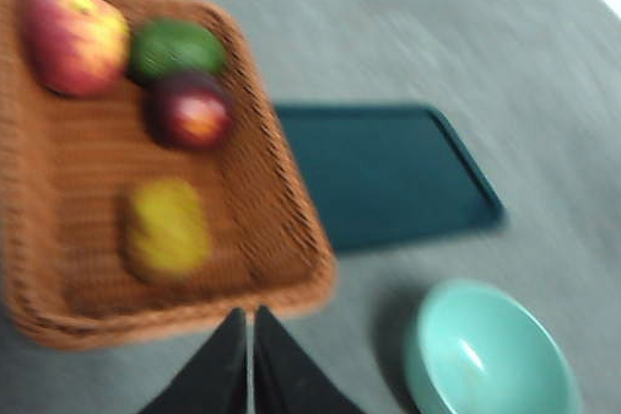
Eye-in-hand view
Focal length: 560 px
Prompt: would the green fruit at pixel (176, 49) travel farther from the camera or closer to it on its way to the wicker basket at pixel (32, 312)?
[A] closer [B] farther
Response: [A]

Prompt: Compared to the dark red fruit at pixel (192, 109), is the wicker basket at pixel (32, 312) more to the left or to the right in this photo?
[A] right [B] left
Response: [B]

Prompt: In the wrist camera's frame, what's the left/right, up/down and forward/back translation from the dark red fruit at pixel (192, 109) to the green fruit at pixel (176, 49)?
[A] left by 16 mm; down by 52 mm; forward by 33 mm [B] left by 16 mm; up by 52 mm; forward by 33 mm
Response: [B]

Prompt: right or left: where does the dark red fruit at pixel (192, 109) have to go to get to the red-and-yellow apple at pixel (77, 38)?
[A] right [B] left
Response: [B]

